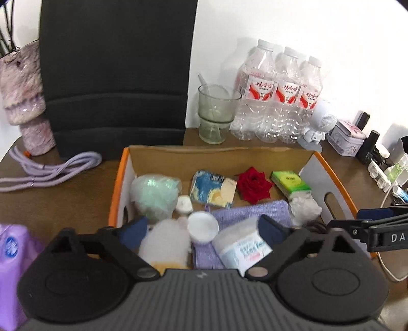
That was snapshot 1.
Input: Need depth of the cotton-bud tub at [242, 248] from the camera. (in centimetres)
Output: 19.4 centimeters.
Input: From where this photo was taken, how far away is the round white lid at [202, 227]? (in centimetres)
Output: 22.6 centimeters.
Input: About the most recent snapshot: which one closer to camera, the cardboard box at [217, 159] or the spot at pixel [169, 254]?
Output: The spot at pixel [169, 254].
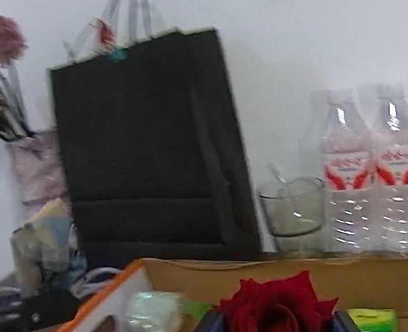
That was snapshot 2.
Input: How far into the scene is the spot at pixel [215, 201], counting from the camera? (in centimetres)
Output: 50.6 centimeters.
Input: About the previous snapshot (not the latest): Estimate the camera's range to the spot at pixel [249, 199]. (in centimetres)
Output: 29.0 centimeters.
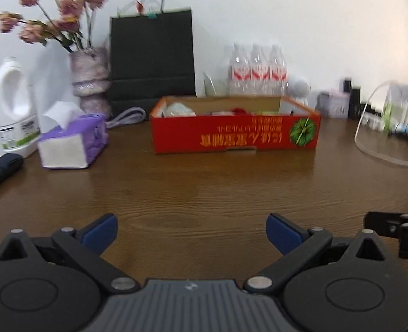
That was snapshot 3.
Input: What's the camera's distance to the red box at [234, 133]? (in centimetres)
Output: 41.2 centimeters.
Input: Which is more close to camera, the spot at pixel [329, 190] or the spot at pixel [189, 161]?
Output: The spot at pixel [329, 190].
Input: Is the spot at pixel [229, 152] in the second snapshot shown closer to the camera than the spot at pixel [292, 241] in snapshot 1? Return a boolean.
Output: False
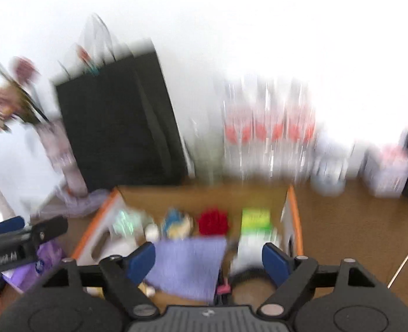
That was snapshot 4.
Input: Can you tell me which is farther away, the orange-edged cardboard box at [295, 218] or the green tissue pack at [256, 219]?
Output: The green tissue pack.
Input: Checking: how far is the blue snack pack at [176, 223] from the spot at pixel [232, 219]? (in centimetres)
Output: 10.2 centimeters.
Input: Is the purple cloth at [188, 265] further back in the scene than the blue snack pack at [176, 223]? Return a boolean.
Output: False
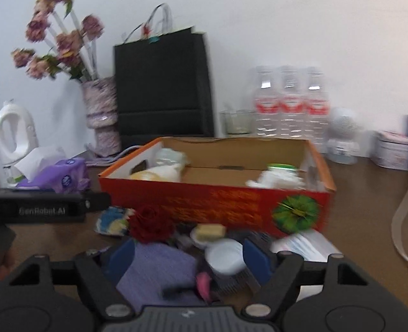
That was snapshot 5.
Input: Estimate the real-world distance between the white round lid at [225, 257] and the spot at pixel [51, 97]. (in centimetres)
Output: 101.1 centimeters.
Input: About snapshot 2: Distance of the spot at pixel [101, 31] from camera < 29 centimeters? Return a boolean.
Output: False
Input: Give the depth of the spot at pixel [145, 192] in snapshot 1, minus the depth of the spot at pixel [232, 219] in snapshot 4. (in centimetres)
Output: -16.2 centimeters.
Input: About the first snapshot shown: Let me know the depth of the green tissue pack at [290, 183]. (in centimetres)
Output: 30.2 centimeters.
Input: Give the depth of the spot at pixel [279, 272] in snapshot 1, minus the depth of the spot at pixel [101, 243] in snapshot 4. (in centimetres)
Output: -28.0 centimeters.
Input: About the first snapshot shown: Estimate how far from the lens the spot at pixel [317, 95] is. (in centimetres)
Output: 35.1 centimeters.
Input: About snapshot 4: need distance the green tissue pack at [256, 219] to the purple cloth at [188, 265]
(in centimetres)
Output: 13.4 centimeters.
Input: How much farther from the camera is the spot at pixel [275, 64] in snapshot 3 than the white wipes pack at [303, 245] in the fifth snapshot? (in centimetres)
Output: 47.7 centimeters.
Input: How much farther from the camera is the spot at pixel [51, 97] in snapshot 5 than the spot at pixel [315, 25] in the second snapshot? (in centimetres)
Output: 35.5 centimeters.
